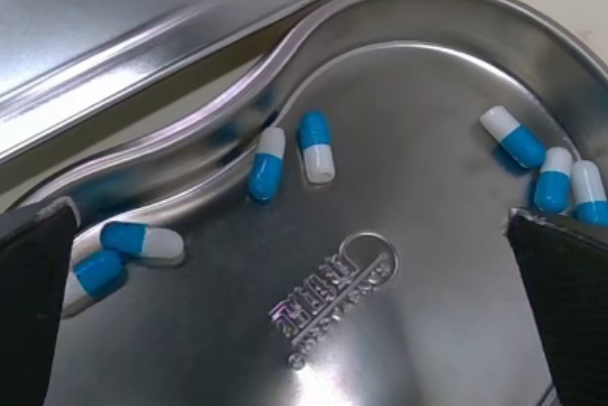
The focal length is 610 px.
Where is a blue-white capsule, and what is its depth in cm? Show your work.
Pixel: (515, 137)
Opposite edges: (489, 111), (542, 164)
Size in the image = sqrt((542 - 489)**2 + (164 - 111)**2) = 75 px
Real size ~ 2.0 cm
Distance from the camera = focal length * real size / size in the image = 610 * 2.0 / 75 = 16.3 cm
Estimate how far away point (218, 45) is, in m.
0.15
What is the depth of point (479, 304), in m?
0.15
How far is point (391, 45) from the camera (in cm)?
17.6
